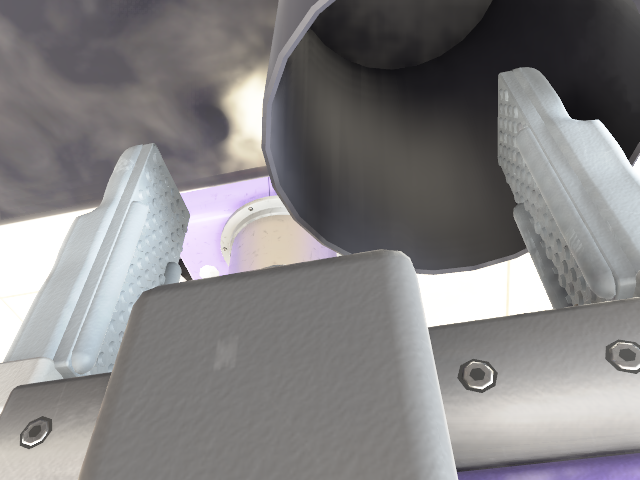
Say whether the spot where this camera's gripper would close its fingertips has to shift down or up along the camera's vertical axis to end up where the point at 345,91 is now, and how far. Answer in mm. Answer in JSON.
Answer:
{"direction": "up", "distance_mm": 35}

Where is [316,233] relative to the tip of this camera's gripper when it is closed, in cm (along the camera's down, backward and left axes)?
(2.4, 1.2, 0.4)

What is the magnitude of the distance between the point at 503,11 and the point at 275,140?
0.435ft

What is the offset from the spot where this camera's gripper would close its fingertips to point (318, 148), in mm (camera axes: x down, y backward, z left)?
(-4, -18, 3)

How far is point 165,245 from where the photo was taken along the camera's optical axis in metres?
0.149

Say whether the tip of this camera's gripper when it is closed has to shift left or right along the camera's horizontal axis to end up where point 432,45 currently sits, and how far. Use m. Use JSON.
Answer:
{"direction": "right", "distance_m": 0.047}

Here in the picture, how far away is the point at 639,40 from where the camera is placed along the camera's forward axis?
0.378 ft

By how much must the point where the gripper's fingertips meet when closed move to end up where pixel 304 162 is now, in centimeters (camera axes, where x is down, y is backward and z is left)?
(0.3, -0.4, 0.7)

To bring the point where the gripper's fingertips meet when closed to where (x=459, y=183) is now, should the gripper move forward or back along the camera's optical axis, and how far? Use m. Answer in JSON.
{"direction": "forward", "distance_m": 0.023}

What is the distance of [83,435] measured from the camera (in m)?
0.074

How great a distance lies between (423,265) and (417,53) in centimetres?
12.6

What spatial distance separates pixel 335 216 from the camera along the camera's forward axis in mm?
157

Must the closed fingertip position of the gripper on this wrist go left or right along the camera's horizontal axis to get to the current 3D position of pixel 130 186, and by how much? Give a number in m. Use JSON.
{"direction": "left", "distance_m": 0.051}

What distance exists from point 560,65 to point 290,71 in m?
0.085

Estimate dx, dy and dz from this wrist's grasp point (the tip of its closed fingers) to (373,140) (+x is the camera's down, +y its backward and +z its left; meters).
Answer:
(-0.011, -0.045, -0.017)

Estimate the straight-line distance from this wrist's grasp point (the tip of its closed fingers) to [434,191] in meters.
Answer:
0.044

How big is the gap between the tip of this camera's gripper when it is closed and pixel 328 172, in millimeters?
15

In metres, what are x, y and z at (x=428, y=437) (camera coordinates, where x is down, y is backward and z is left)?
(0.015, -0.041, -0.008)

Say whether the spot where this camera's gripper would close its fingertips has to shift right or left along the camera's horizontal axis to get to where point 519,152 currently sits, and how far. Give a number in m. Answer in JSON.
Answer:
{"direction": "right", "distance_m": 0.046}

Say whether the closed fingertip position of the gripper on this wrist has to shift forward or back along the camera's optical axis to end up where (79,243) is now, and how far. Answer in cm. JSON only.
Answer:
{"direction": "back", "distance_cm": 3.3}
